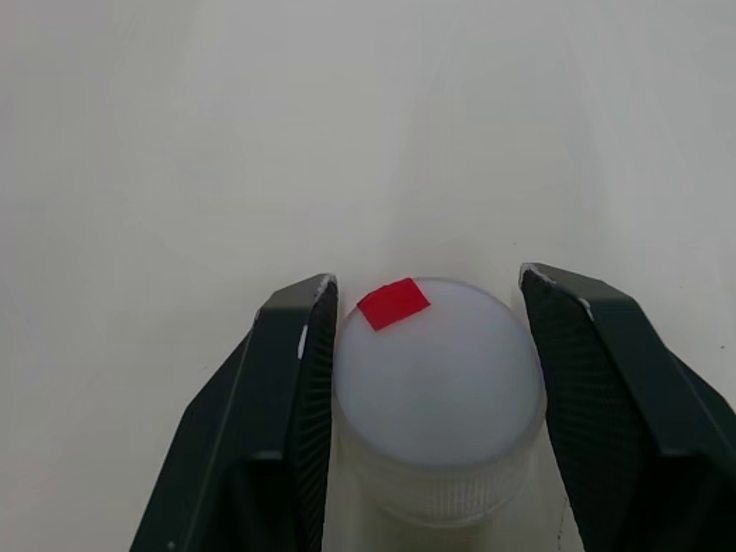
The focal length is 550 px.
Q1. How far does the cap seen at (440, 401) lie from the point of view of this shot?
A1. 8.1 centimeters

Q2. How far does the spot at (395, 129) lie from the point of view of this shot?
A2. 13.8 centimeters

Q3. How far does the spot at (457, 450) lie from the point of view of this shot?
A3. 7.8 centimeters

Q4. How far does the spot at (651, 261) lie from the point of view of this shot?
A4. 11.8 centimeters

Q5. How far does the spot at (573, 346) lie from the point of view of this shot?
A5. 7.8 centimeters

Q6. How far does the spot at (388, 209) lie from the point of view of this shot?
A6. 12.4 centimeters

